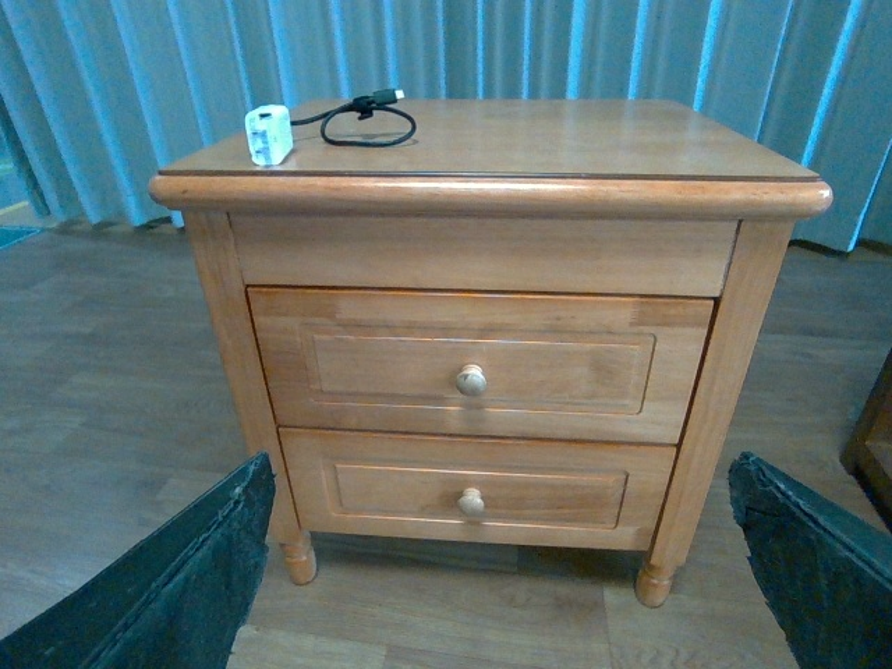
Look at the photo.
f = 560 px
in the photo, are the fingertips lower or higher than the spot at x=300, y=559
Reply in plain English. The fingertips are higher in the photo.
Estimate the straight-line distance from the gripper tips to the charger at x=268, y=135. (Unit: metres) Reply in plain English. The distance separating the charger at x=268, y=135 from the fingertips is 0.362 meters.
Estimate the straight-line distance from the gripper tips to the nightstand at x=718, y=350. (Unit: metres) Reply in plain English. The distance separating the nightstand at x=718, y=350 from the fingertips is 0.401 meters.
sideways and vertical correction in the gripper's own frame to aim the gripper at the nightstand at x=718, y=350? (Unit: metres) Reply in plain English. The in-plane displacement from the gripper axis to the nightstand at x=718, y=350 amounts to 0.208 meters right and 0.158 meters down.
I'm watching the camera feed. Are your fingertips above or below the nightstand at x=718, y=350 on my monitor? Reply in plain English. In the photo, the fingertips are below the nightstand at x=718, y=350.
